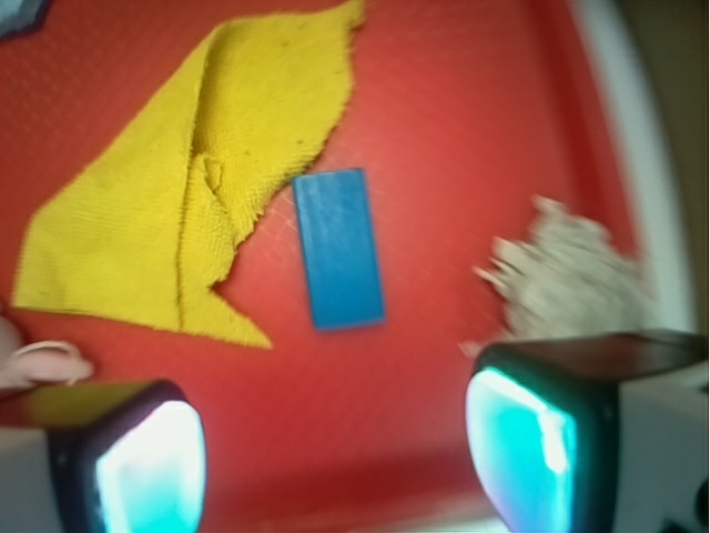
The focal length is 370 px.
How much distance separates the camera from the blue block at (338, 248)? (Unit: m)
0.145 m

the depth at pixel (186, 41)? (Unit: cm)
15.7 cm

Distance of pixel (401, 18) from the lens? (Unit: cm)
16.1 cm

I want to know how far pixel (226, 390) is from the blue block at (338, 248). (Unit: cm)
7.9 cm

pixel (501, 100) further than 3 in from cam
Yep

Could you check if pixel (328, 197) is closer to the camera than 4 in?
Nope

